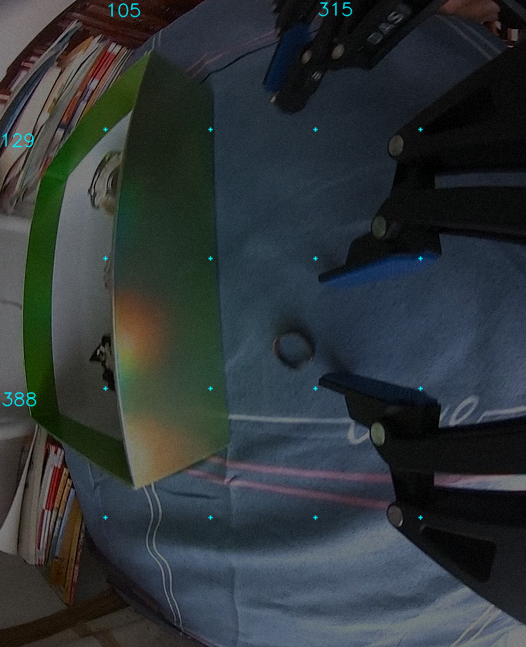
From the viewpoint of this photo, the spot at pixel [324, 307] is 0.136 meters away.
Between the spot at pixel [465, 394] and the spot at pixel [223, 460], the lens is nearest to the spot at pixel [465, 394].
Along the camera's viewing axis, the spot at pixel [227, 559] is 0.159 meters out.
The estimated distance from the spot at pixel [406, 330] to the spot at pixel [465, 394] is 0.042 meters.
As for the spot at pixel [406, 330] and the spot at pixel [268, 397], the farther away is the spot at pixel [268, 397].
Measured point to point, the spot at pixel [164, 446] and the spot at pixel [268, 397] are 0.062 meters apart.
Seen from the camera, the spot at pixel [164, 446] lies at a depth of 0.116 meters.
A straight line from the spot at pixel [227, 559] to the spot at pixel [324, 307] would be 0.202 meters long.
